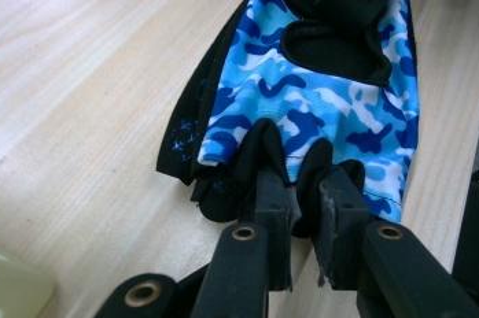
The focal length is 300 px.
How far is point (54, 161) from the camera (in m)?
0.13
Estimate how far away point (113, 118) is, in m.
0.14
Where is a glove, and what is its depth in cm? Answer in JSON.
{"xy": [305, 106], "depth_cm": 8.7}
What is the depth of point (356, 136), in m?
0.09
